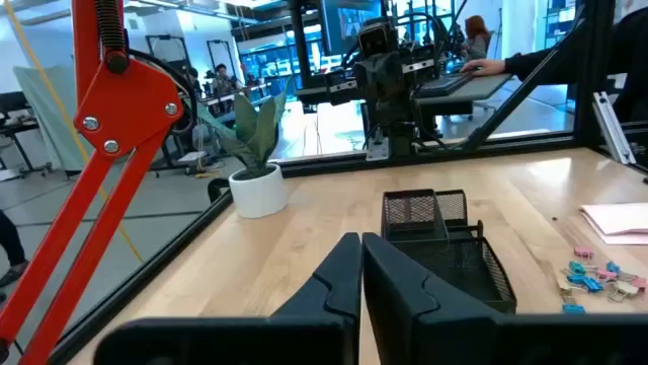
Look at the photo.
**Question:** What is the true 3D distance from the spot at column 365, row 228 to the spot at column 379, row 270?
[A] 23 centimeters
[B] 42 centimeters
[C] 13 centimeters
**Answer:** B

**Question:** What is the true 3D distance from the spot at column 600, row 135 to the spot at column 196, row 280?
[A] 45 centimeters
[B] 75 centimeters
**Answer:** B

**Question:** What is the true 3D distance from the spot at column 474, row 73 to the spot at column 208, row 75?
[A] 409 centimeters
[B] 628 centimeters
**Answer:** A

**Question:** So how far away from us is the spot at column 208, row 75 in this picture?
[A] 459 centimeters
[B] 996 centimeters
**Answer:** A

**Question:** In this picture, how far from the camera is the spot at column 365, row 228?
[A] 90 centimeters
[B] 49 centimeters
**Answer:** B

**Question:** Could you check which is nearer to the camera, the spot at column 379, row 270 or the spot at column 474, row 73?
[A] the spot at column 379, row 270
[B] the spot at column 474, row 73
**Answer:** A

